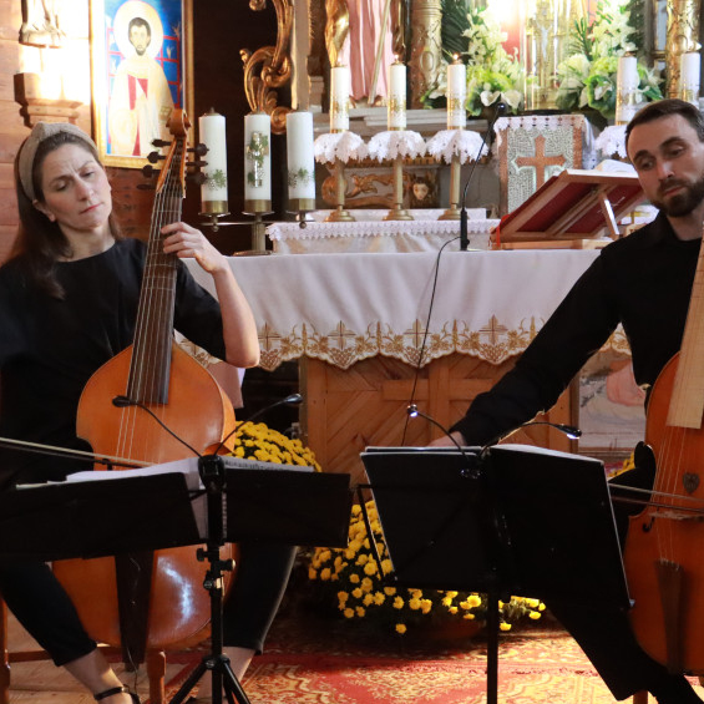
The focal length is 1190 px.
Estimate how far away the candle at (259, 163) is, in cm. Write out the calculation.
Edge pixels: (258, 112), (257, 214)
True size ≈ 32.3 cm
Apparent size = √((258 - 257)² + (214 - 112)²) = 102 px
Distance from the camera = focal length · true size / apparent size = 1190 · 32.3 / 102 = 376.8 cm
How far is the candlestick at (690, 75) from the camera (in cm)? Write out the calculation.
Edge pixels: (690, 51), (688, 102)
True size ≈ 18.4 cm
Apparent size = √((690 - 688)² + (102 - 51)²) = 51 px
Distance from the camera = focal length · true size / apparent size = 1190 · 18.4 / 51 = 429.3 cm
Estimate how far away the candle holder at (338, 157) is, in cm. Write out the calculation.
Edge pixels: (341, 130), (341, 221)
True size ≈ 33.6 cm
Apparent size = 221 - 130 = 91 px
Distance from the camera = focal length · true size / apparent size = 1190 · 33.6 / 91 = 439.4 cm
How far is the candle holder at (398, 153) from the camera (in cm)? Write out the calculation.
Edge pixels: (396, 129), (396, 220)
True size ≈ 32.5 cm
Apparent size = 220 - 129 = 91 px
Distance from the camera = focal length · true size / apparent size = 1190 · 32.5 / 91 = 425.0 cm
